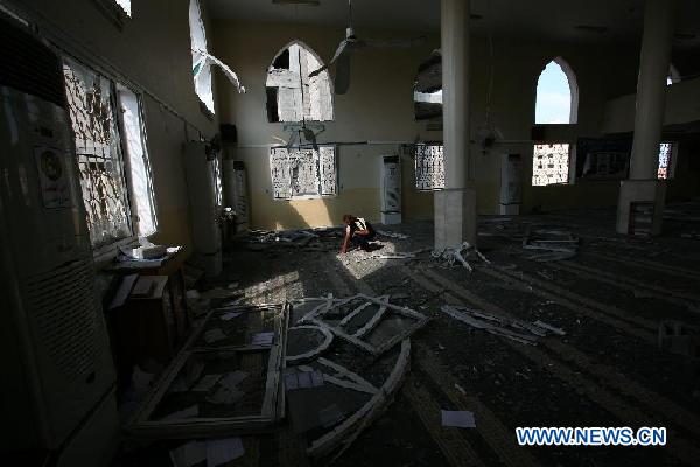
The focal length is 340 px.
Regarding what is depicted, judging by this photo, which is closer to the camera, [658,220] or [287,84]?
[658,220]

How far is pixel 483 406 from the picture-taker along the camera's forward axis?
7.13 feet

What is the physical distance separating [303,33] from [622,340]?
10.6 metres

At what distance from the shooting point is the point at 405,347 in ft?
9.41

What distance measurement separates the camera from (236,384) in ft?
8.24

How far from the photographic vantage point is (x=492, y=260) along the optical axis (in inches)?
231

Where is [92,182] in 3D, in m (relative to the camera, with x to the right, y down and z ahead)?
(-2.24, -0.44, 2.98)

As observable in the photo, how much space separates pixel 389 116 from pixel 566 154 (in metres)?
7.43

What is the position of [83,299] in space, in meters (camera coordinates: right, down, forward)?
(-1.21, 0.30, 1.56)

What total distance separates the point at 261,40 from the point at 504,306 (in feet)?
32.4

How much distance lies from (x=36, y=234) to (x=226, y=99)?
386 inches

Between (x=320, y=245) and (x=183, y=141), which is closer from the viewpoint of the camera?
(x=183, y=141)

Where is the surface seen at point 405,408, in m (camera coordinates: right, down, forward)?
(0.36, 1.12, 2.20)

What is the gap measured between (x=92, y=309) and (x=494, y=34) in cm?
1366

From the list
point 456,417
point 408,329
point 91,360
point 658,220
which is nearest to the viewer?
point 91,360

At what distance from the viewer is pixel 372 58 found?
10.8 metres

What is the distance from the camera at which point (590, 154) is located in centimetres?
1312

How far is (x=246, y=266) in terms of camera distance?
6.11 m

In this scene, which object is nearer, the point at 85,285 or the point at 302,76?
the point at 85,285

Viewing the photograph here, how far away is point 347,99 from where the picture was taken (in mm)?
10664

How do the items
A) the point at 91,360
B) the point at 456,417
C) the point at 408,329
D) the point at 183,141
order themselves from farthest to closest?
the point at 183,141 → the point at 408,329 → the point at 456,417 → the point at 91,360

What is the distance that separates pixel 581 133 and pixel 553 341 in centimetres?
1289

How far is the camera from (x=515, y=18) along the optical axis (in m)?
10.4
